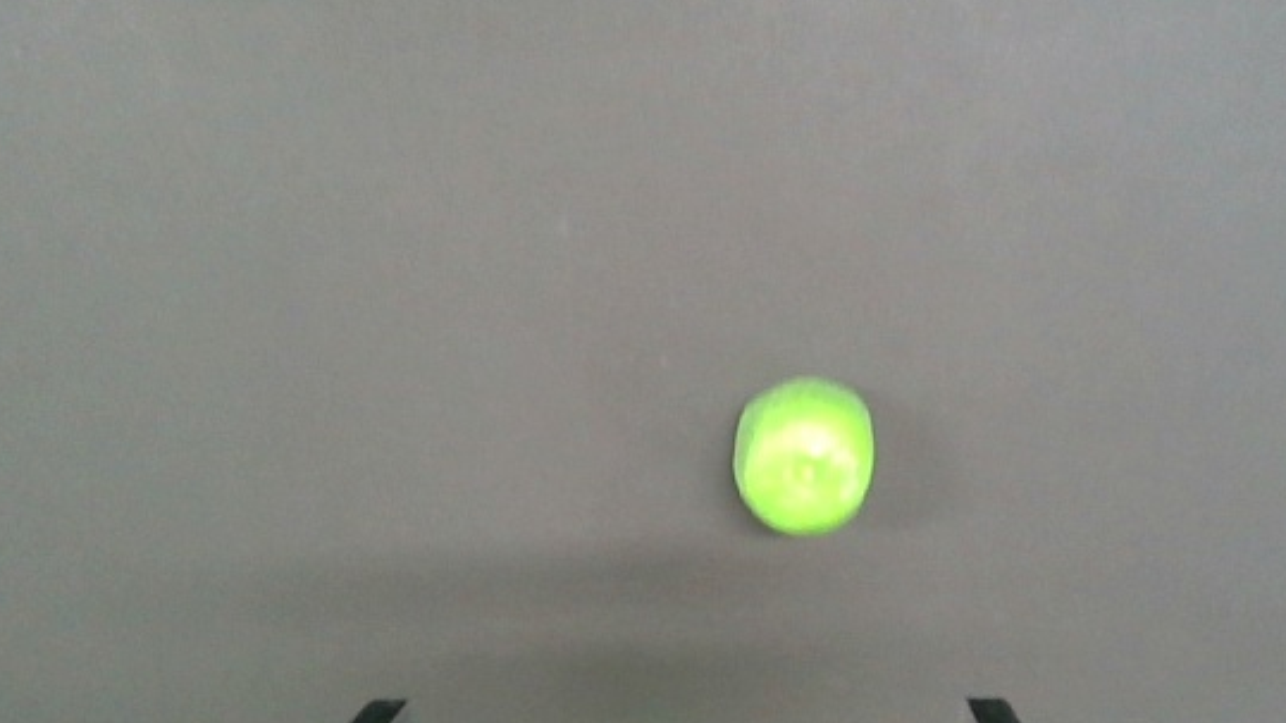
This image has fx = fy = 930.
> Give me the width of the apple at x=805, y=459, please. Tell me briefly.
The apple at x=805, y=459: about 6.6 centimetres.
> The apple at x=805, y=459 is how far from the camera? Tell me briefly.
Roughly 42.1 centimetres from the viewpoint.
